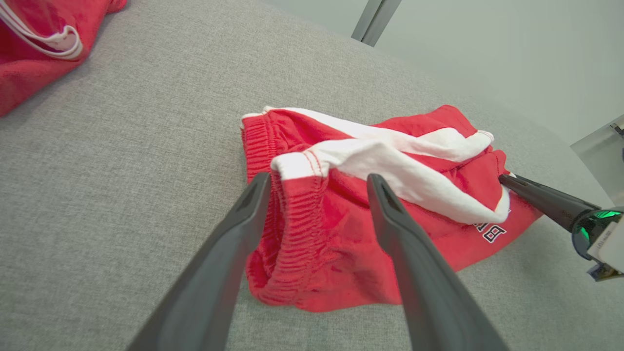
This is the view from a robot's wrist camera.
Tell me which of the point at <224, 127> and the point at <342, 114> sits nearer to the lens. Reply in plain English.
Comparing the point at <224, 127> and the point at <342, 114>, the smaller distance from the camera belongs to the point at <224, 127>.
Tell me which of the point at <545, 99> and the point at <302, 227> sits nearer to the lens. Reply in plain English.
Comparing the point at <545, 99> and the point at <302, 227>, the smaller distance from the camera belongs to the point at <302, 227>.
Tell me which of the point at <267, 318> and the point at <291, 220> sits nearer to the lens. Reply in plain English.
Comparing the point at <267, 318> and the point at <291, 220>, the smaller distance from the camera belongs to the point at <291, 220>.
Give the depth of the point at <56, 175> relative to the camera. Reply in plain English.
From where the picture was taken, the point at <56, 175> is about 13.6 cm away.
Please compute the straight-line distance between the point at <56, 175> and the point at <291, 220>. Reply in plain English.
The estimated distance from the point at <291, 220> to the point at <56, 175> is 15.0 cm.
